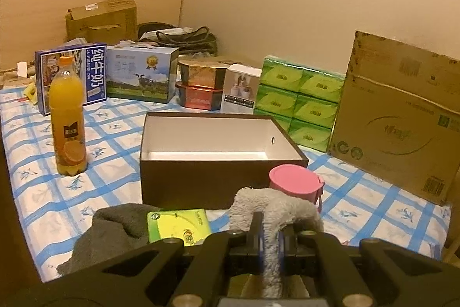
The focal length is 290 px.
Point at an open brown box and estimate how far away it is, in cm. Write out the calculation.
Pixel: (219, 174)
Edge pixels: (139, 160), (308, 163)
Span in the image = √((308 − 139)² + (163 − 160)²) = 169 px
Physical span ≈ 33.7 cm
Depth = focal length × physical span / span in the image = 290 × 33.7 / 169 = 57.8 cm
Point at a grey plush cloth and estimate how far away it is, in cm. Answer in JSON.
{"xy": [273, 209], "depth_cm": 13.2}
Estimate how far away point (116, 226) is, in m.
0.423
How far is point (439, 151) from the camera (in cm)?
69.9
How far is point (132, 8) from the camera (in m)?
1.443
